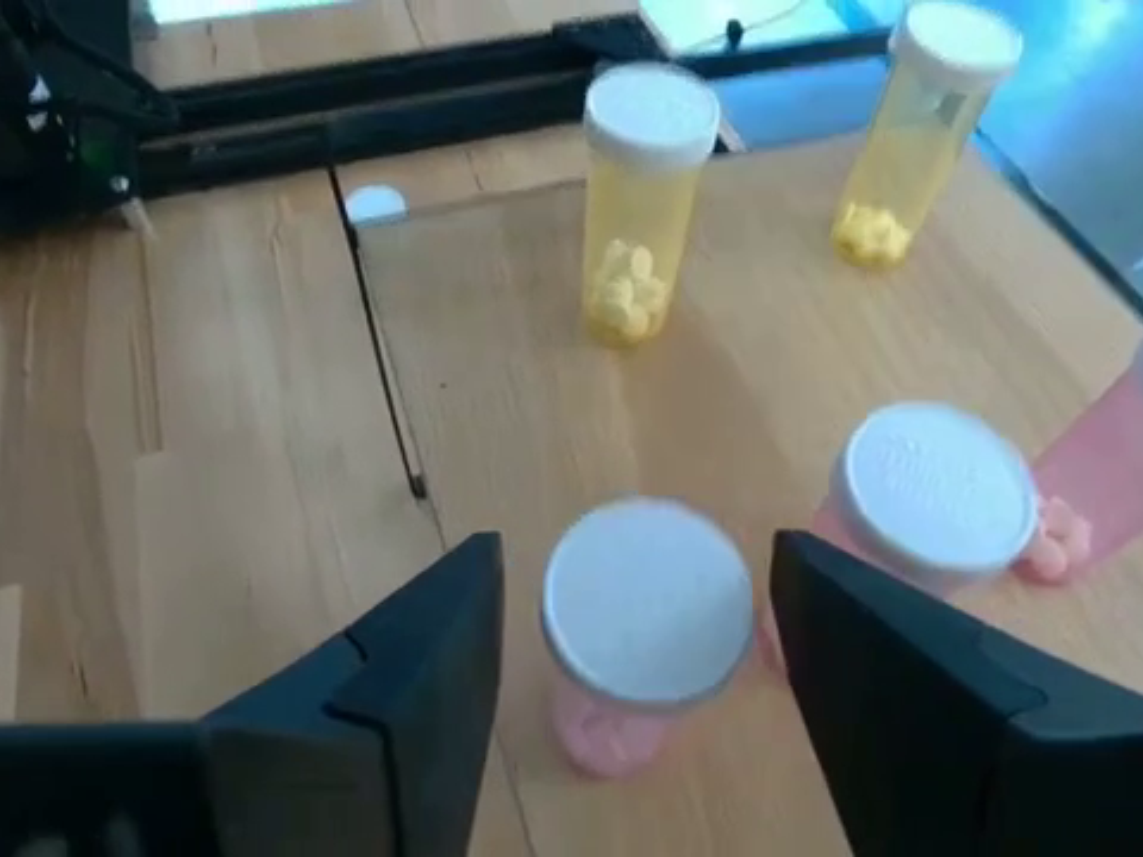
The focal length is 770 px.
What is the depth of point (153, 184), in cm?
41.7
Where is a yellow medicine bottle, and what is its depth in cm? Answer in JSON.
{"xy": [648, 105], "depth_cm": 15.2}
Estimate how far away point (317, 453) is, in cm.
34.2
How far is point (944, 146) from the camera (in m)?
0.190
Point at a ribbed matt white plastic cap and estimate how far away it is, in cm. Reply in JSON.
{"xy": [934, 479], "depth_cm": 10.5}
